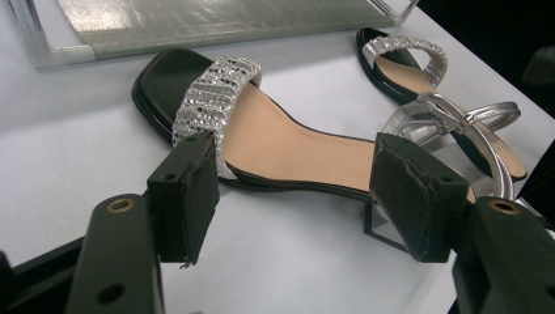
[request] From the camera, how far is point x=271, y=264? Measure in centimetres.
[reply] about 16.8 cm
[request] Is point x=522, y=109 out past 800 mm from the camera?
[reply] no
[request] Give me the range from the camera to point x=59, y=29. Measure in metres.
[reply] about 0.204 m
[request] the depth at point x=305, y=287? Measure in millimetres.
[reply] about 168 mm
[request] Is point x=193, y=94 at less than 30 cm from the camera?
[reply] yes
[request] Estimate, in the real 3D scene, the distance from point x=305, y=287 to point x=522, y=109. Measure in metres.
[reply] about 0.499 m
